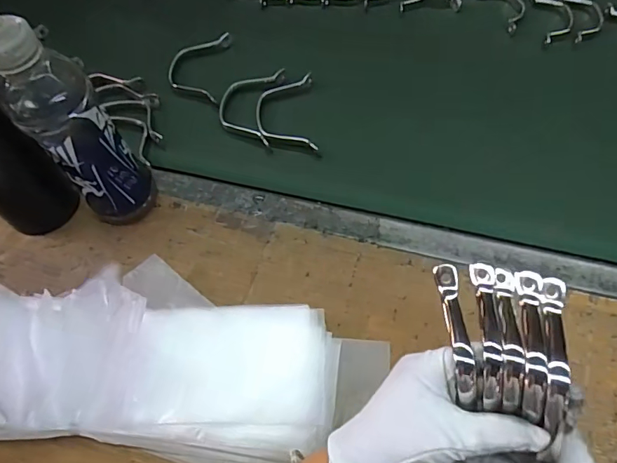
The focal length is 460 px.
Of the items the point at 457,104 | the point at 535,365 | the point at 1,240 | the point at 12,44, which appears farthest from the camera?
the point at 457,104

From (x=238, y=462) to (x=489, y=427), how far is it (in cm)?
21.0

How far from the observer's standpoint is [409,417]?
0.281 m

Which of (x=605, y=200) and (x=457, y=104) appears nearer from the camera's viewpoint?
(x=605, y=200)

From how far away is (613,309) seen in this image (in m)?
0.420

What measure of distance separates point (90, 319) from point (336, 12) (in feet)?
1.755

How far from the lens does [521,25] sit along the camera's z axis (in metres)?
0.620

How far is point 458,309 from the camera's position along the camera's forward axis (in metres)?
0.314

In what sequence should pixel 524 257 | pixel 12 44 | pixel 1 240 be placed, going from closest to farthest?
pixel 12 44 → pixel 524 257 → pixel 1 240

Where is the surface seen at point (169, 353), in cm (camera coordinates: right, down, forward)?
(-12.0, 10.5, 39.6)

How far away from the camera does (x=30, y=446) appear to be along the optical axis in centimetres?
40.0

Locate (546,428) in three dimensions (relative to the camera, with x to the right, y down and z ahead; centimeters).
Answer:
(14.1, 11.7, 27.2)

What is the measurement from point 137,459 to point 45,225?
0.271 metres

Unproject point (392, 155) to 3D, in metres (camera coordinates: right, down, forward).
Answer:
(0.098, -0.089, 0.534)

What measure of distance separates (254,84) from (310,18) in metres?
0.163

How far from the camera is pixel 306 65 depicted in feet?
1.997

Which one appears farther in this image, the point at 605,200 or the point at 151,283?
the point at 605,200

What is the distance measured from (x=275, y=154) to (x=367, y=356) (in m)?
0.248

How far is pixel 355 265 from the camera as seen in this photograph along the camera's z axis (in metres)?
0.460

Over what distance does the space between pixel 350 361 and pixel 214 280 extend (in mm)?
156

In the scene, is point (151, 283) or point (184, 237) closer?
point (151, 283)

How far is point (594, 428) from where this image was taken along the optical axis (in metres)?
0.372

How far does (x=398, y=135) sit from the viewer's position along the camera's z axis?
542 millimetres
